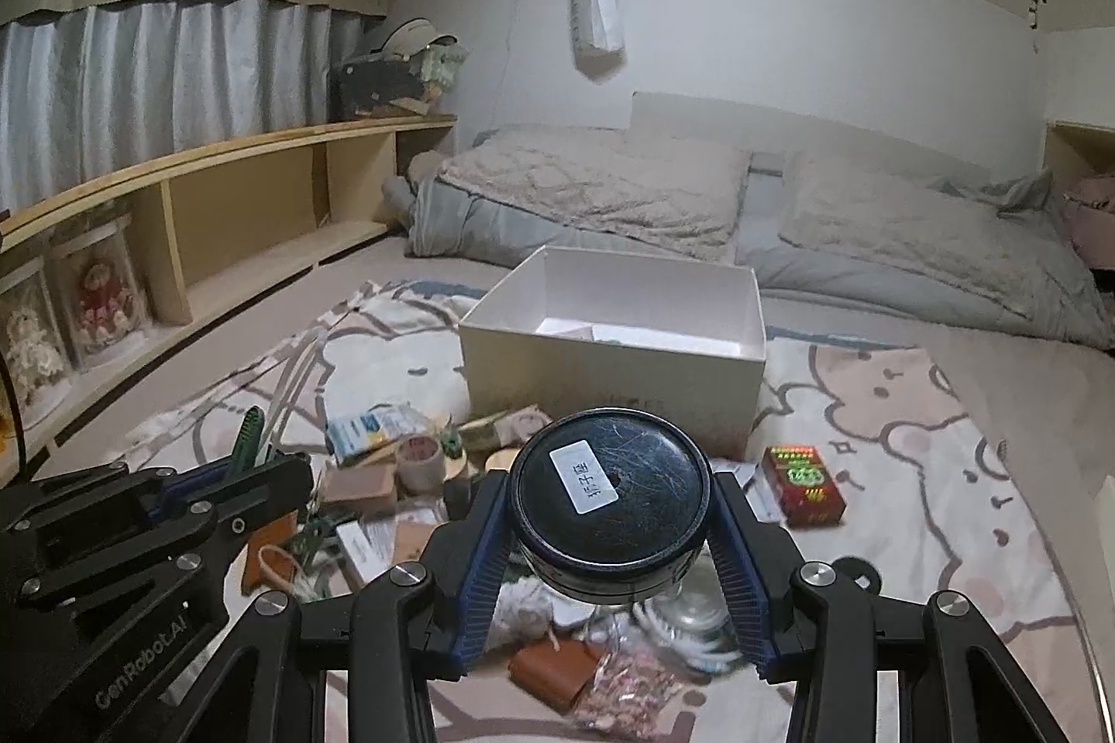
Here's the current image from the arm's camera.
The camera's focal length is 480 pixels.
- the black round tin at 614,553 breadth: 1.7 in
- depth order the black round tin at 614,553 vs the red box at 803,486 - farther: the red box
